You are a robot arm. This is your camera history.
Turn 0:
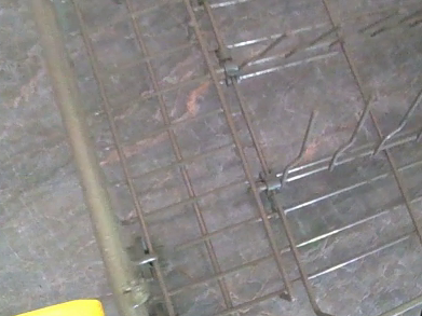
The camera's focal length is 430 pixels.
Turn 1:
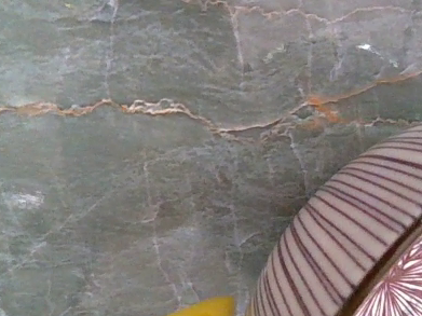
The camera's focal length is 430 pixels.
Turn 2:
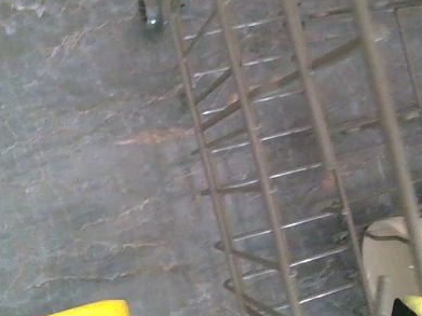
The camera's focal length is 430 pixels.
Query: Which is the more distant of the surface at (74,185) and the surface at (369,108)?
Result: The surface at (369,108)
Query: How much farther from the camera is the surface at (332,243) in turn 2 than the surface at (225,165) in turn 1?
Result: 26.4 cm
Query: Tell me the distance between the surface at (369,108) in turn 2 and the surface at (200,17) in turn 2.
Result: 18.3 cm
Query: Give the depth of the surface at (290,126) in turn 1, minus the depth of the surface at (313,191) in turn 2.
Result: -26.7 cm
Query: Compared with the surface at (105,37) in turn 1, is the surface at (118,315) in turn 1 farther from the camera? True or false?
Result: True
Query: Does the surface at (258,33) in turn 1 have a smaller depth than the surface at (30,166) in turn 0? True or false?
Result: True
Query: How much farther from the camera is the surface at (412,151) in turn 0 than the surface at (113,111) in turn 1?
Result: 28.6 cm
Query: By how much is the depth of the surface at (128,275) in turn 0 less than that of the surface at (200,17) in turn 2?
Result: 25.0 cm
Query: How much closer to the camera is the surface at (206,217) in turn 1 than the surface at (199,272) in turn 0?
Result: 23.0 cm
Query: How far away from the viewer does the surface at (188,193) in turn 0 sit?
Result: 36.1 cm
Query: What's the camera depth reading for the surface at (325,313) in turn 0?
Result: 34.6 cm
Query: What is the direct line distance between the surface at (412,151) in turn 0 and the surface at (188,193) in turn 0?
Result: 21.8 cm
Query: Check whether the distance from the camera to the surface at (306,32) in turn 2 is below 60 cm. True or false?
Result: True
